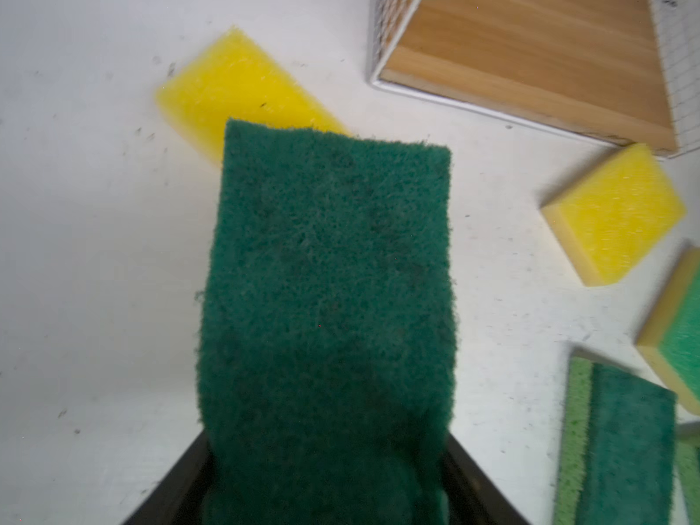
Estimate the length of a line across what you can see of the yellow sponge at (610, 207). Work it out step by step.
True span ~ 7.2 cm
Edge pixels: (588, 174), (644, 255)
Apparent span = sqrt((644 - 588)**2 + (255 - 174)**2) = 98 px
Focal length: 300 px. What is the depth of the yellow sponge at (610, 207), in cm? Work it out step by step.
Distance from the camera = focal length * true span / apparent span = 300 * 7.2 / 98 = 22.0 cm
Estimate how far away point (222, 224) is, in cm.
8.0
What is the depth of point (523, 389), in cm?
20.6
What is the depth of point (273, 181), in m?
0.083
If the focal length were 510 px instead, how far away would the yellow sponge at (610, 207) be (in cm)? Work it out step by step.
Distance from the camera = focal length * true span / apparent span = 510 * 7.2 / 98 = 37.5 cm
